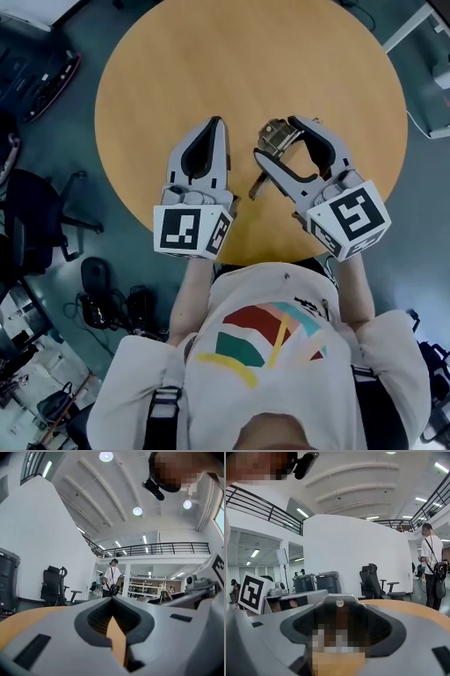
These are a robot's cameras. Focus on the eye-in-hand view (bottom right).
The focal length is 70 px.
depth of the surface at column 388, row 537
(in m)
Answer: 2.015 m
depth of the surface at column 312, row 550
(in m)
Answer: 2.766 m
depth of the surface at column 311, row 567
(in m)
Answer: 2.749 m
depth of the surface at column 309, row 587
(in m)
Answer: 2.029 m
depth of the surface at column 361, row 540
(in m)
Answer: 2.229 m
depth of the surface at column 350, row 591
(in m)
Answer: 2.196 m
